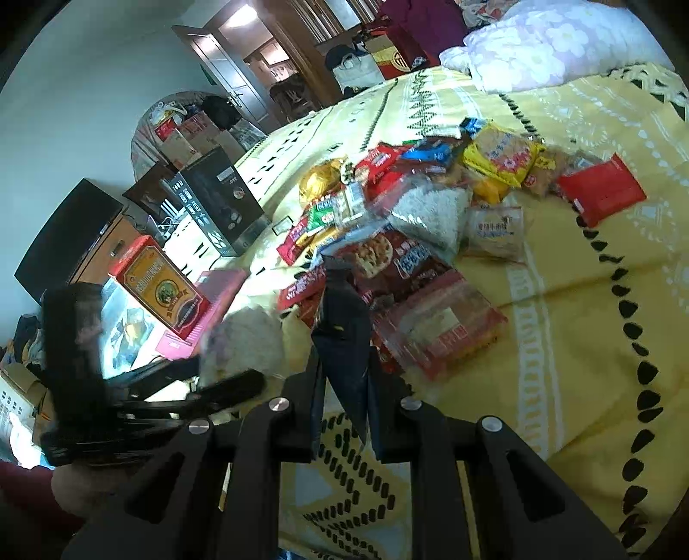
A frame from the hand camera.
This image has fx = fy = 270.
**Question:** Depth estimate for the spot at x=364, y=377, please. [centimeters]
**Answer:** Approximately 9.9 cm.

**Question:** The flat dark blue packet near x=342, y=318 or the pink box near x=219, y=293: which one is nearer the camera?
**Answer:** the flat dark blue packet

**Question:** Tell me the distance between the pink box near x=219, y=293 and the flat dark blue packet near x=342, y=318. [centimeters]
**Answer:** 32.8 cm or so.

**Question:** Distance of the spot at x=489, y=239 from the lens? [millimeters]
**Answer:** Around 196 mm.

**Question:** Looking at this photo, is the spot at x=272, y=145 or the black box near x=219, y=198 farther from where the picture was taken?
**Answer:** The spot at x=272, y=145 is further.

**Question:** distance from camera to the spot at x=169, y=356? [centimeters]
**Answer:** The depth is 32.1 cm.

